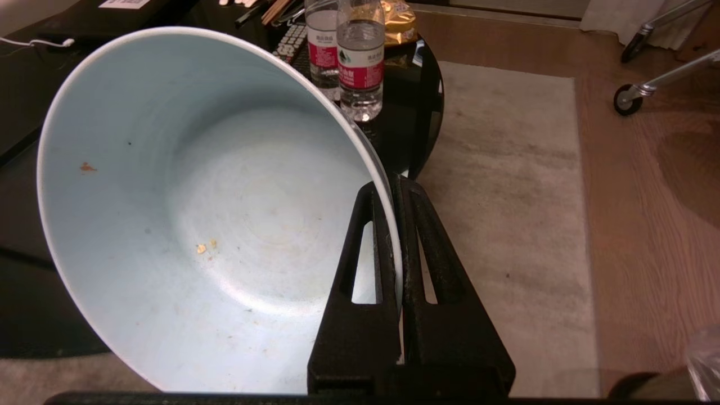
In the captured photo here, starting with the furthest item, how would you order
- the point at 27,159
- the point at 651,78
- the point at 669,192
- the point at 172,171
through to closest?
the point at 651,78 → the point at 669,192 → the point at 27,159 → the point at 172,171

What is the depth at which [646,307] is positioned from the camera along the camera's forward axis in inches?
32.94

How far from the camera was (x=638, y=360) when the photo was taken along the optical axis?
30.07 inches

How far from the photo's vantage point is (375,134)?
1.791 feet

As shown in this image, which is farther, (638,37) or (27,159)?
(638,37)

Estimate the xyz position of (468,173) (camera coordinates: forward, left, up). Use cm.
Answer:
(109.7, -32.4, 9.2)

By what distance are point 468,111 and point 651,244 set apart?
26.42 inches

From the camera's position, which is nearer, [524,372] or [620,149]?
[524,372]

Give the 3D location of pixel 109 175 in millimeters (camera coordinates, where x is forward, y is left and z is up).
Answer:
(201, 141, 16)

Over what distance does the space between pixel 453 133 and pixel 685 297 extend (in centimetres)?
74.5

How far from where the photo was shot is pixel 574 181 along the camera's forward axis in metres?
1.06

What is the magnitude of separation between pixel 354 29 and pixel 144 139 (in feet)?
1.09

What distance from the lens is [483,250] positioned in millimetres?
926

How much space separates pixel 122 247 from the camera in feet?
0.70

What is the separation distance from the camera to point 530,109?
1.28m

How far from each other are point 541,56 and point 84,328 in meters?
1.71

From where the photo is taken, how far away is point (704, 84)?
1348mm

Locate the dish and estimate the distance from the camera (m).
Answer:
[197,197], 0.234 m
